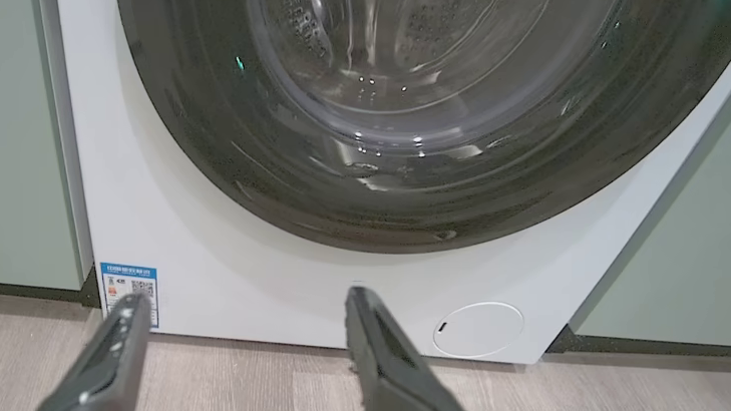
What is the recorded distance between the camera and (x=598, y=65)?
469 millimetres

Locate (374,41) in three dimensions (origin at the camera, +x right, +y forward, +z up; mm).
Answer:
(6, 472, 149)

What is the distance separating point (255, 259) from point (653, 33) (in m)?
0.420

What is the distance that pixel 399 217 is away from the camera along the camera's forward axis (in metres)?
0.514

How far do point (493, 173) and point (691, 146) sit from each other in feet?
0.667

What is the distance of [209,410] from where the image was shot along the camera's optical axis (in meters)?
0.576

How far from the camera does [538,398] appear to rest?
738 millimetres

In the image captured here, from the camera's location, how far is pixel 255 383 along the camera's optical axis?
0.625 meters

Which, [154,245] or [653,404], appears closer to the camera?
[154,245]

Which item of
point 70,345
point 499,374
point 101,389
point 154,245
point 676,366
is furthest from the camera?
point 676,366

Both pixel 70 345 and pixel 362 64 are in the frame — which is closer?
pixel 362 64

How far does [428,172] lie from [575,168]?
132 millimetres

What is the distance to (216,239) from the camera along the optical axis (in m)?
0.532

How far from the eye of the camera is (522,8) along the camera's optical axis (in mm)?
472

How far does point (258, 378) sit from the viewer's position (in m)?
0.631

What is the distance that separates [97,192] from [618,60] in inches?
19.61

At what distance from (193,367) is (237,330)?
80 mm

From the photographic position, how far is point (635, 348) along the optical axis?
2.593 feet

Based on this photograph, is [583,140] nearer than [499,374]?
Yes

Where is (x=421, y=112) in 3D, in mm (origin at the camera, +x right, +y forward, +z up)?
(52, 505, 89)

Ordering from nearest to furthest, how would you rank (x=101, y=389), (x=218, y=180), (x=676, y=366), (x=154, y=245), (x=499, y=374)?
(x=101, y=389)
(x=218, y=180)
(x=154, y=245)
(x=499, y=374)
(x=676, y=366)

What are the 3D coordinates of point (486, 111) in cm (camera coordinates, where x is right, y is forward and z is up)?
(11.0, 50.1, 8.7)

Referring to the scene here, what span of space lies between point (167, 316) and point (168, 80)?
33.3 centimetres
